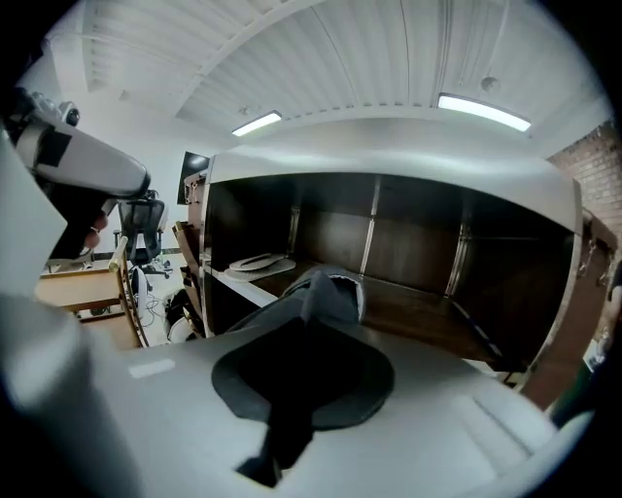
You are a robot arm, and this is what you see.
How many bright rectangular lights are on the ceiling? Two
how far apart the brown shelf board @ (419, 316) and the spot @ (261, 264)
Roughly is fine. They're about 43 cm apart.
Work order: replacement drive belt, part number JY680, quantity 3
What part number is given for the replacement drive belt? The part number for the replacement drive belt is JY680.
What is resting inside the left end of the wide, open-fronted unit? Pale, flat, rounded objects
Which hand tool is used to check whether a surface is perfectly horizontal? A spirit level
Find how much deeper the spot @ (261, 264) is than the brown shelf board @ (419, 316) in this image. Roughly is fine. That's about 13 cm.
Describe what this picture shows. A fisheye view of a black gripper in front of a wide open unit with a brown interior and a silvery top, in a room with a white ridged ceiling.
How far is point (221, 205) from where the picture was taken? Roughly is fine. Somewhere near 37 cm.
